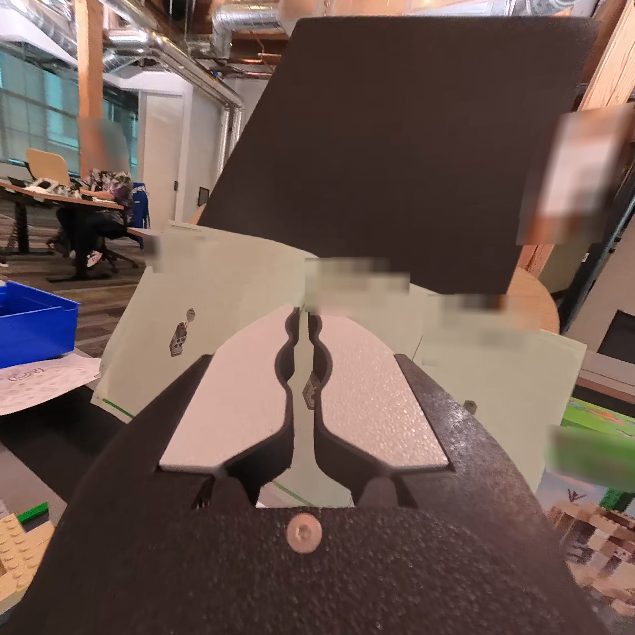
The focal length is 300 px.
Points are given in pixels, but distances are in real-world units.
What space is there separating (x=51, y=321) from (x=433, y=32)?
68.7 cm

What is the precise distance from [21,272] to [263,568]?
387.1 centimetres

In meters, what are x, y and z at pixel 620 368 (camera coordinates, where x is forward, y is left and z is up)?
(1.509, -1.467, -0.254)

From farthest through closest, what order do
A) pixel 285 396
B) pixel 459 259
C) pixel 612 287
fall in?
pixel 612 287, pixel 459 259, pixel 285 396

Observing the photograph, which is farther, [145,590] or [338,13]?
[338,13]

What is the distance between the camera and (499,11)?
2140mm

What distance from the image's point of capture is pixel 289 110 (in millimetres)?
311

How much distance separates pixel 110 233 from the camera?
130.35 inches

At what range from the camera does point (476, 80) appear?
10.50 inches

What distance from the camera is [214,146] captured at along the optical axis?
193.79 inches

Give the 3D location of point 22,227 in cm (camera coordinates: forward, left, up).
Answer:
(296.6, 310.0, 92.8)

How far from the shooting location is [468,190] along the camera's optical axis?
243 mm

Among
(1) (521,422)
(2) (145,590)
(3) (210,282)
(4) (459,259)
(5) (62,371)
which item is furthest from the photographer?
(5) (62,371)

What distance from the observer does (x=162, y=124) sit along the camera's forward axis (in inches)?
188.00

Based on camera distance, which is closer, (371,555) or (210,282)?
(371,555)

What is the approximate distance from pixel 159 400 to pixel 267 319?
0.157ft

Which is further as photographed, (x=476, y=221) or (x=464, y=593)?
(x=476, y=221)

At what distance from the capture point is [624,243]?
4.575 m

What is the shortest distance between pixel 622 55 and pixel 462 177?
2.532 meters

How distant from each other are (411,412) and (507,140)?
0.268m

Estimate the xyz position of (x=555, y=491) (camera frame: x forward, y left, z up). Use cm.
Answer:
(24.1, -18.8, -13.9)

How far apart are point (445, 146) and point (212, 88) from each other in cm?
518.5

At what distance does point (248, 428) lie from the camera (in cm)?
7.0
